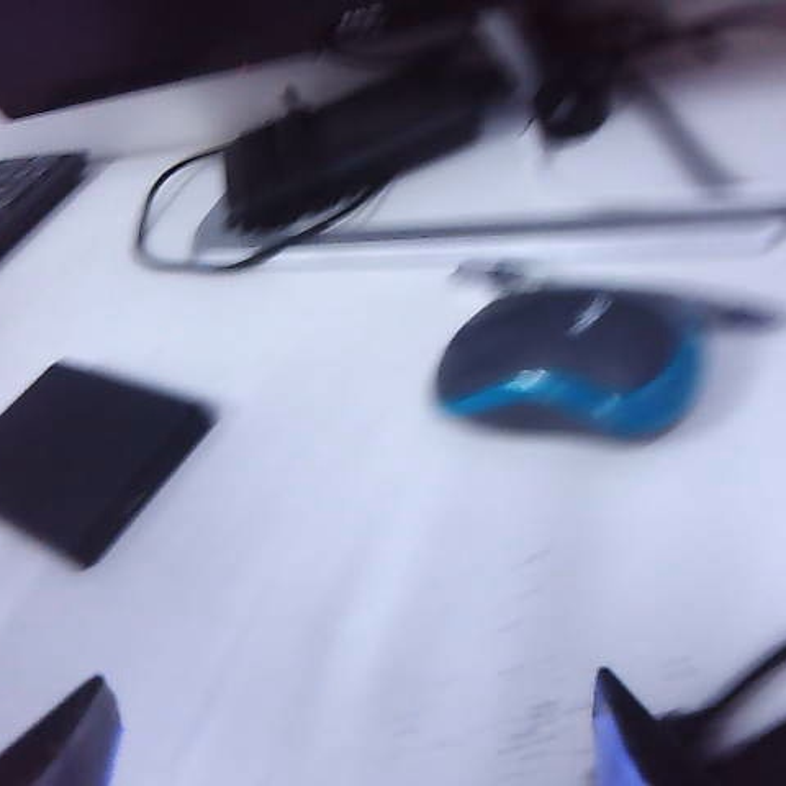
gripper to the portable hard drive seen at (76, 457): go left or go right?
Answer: left
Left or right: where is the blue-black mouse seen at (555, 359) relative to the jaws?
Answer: right
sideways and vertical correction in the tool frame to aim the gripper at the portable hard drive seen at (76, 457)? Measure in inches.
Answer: 5.9 left / 4.6 down
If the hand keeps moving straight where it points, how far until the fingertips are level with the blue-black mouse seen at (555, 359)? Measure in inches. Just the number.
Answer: 5.6
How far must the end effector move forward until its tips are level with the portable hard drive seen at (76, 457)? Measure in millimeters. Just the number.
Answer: 201
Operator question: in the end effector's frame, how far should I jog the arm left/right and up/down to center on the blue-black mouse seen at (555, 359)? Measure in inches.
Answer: 1.8 right / 1.2 down
